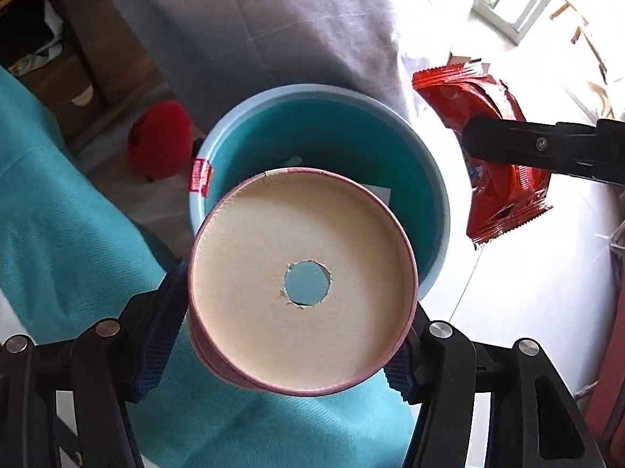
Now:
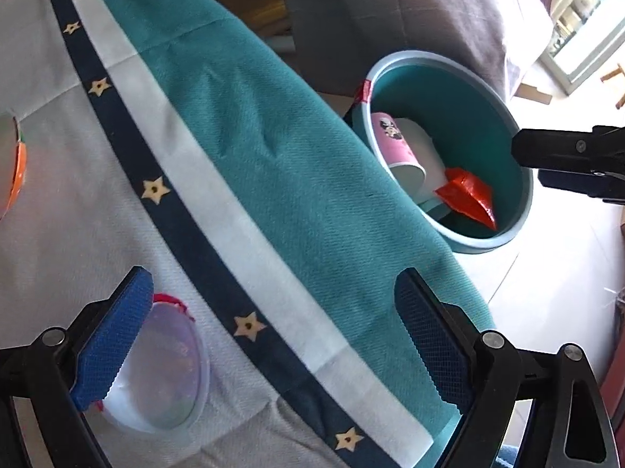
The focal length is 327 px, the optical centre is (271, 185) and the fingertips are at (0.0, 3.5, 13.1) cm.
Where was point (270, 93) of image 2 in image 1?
[58, 243]
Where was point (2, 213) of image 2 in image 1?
out of view
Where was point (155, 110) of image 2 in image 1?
out of view
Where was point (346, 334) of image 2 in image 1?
[167, 467]
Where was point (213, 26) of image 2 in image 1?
[15, 169]
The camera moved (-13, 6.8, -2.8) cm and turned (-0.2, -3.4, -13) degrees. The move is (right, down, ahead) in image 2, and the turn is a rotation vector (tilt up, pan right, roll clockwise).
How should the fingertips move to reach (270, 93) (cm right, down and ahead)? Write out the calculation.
In image 1: (58, 243)
Lens distortion: too large to triangulate
Estimated depth ≈ 21.1 cm
Right of the camera ≈ -0.1 cm
Down from the camera ≈ -6.1 cm
From the fingertips = (right, down, depth) − fingertips = (-0.1, -6.1, 21.1) − (0.0, 3.5, 13.1) = (-0.1, -9.6, 8.0) cm
Between the fingers? no
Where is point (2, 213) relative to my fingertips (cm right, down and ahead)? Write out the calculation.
In image 1: out of view, so can't triangulate
Estimated depth ≈ 14.0 cm
Right of the camera ≈ -15.4 cm
Down from the camera ≈ 1.6 cm
From the fingertips = (right, down, depth) − fingertips = (-15.4, 1.6, 14.0) − (0.0, 3.5, 13.1) = (-15.4, -1.9, 0.9) cm
Between the fingers? no
